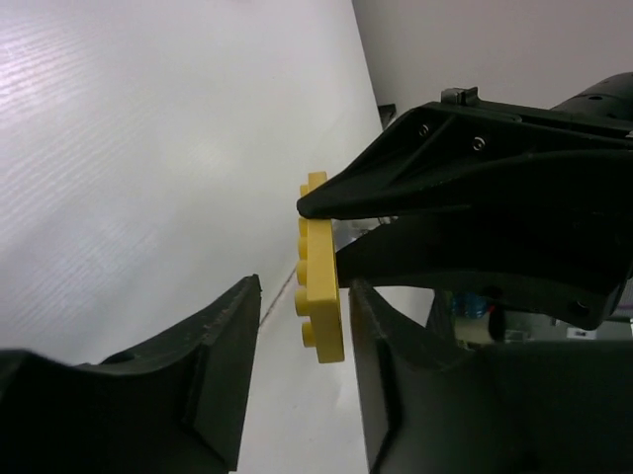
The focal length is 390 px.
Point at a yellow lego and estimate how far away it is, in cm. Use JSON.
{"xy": [317, 301], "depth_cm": 12.5}
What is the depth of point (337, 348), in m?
0.136
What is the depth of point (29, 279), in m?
0.273
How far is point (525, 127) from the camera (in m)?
0.148
